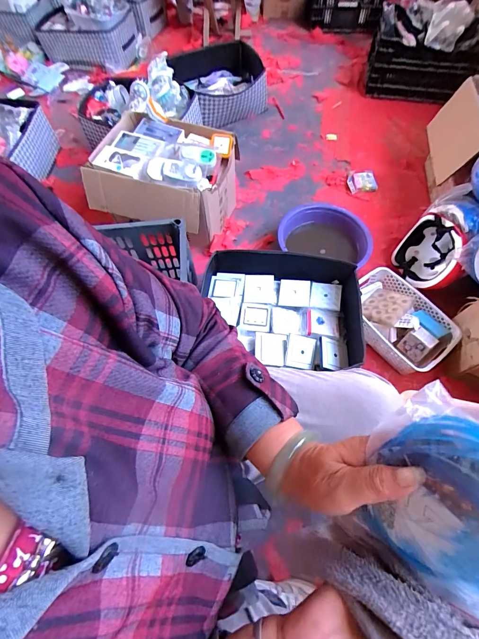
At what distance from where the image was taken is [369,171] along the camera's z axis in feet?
4.111

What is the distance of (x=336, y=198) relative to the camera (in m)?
1.246

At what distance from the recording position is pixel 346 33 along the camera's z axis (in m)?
1.819

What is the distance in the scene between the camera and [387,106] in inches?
58.29

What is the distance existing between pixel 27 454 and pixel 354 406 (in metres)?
0.353

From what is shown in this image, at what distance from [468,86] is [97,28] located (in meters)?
1.947

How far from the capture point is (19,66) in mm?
1817

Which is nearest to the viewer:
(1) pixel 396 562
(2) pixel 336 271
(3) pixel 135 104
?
(1) pixel 396 562

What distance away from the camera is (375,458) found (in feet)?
0.775

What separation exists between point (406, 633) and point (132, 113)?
4.455ft

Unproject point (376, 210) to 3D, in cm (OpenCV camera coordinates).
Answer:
(53.2, -42.2, 121.9)

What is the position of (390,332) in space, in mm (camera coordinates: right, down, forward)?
(415, 37, 867)

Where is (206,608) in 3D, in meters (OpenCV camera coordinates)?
(-0.028, 0.239, 0.260)

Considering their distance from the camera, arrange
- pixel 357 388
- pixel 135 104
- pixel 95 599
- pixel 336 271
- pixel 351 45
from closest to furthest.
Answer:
pixel 95 599, pixel 357 388, pixel 336 271, pixel 135 104, pixel 351 45

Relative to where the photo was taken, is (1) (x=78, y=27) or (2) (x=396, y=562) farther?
(1) (x=78, y=27)

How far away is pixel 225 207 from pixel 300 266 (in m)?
0.396

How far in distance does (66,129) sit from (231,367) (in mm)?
1744

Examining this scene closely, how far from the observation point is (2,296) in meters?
0.172

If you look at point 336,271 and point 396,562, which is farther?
point 336,271

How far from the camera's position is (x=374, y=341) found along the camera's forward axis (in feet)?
2.957

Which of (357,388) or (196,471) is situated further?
(357,388)

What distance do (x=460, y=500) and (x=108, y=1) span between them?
266.2 centimetres

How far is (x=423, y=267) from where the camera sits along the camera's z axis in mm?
1046
